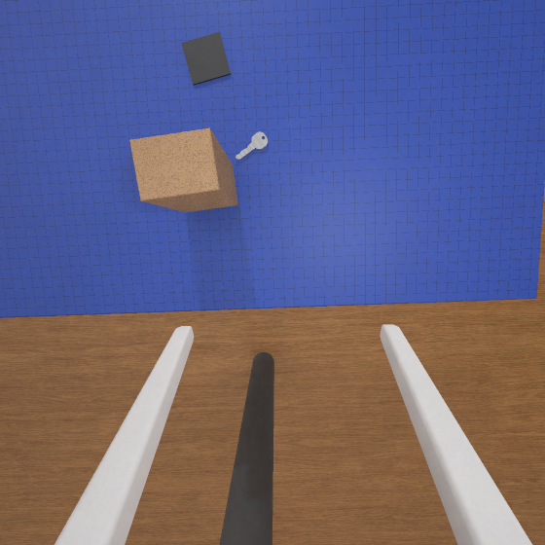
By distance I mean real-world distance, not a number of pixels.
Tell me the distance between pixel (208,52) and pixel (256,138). About 11 centimetres.
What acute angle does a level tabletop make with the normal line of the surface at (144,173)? About 90°.
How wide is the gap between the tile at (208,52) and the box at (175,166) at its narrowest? About 10 centimetres.
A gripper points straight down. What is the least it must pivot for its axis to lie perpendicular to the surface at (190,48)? About 0°.
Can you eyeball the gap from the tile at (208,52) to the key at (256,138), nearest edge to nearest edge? About 8 centimetres.
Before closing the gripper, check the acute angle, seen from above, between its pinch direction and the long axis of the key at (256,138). About 33°.
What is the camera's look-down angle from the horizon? About 83°.
